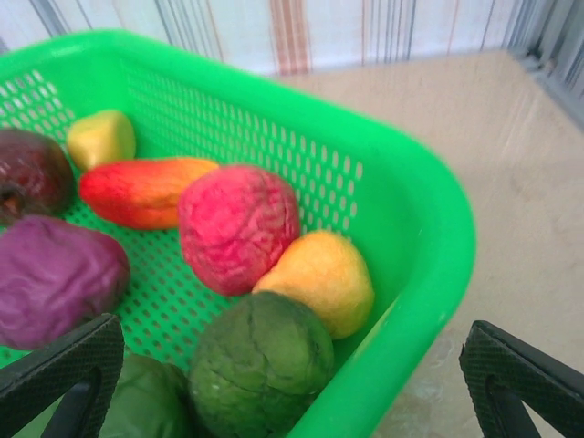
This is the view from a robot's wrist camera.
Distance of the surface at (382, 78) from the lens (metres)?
Approximately 0.385 m
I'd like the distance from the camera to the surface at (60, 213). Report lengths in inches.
Approximately 11.0 in
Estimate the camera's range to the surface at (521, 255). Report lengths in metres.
Approximately 0.222 m
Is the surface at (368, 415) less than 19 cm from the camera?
Yes
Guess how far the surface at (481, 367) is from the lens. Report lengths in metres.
Approximately 0.084 m
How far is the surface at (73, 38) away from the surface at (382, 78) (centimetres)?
Approximately 29.6 cm
